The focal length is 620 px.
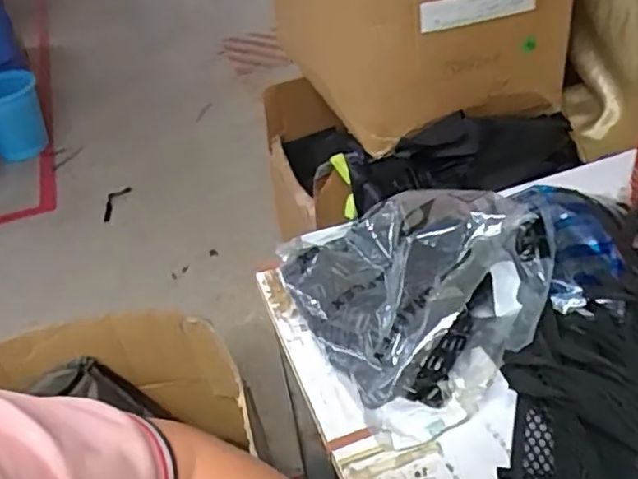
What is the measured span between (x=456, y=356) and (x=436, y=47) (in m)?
0.642

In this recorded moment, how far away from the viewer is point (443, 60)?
3.578 feet

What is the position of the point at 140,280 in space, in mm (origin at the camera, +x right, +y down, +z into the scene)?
(-562, 128, 1941)

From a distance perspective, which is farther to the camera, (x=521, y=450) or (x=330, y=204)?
(x=330, y=204)

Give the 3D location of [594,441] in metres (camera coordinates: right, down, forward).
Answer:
(0.223, 0.163, 0.500)

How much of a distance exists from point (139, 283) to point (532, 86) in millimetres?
1316

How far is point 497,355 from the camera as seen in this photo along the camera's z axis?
57.7 centimetres

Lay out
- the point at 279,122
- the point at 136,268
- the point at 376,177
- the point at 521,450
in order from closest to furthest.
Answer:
the point at 521,450 < the point at 376,177 < the point at 279,122 < the point at 136,268

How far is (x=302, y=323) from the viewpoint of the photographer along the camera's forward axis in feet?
2.228

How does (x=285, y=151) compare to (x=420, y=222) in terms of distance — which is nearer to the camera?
(x=420, y=222)

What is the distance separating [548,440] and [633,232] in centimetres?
23.2

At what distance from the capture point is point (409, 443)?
0.559m

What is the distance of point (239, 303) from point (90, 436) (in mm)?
1366

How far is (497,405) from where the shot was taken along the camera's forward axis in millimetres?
578

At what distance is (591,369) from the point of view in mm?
509

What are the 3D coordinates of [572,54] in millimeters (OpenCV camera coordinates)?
(496, -361, 1207)

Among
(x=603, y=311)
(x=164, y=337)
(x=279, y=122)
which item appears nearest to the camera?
(x=603, y=311)

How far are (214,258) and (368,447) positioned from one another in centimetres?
138.6

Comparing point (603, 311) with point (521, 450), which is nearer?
point (521, 450)

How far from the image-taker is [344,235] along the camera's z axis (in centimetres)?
74.4

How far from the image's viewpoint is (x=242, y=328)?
165.8 centimetres

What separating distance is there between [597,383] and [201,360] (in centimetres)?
64.7

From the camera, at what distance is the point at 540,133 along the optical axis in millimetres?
1070
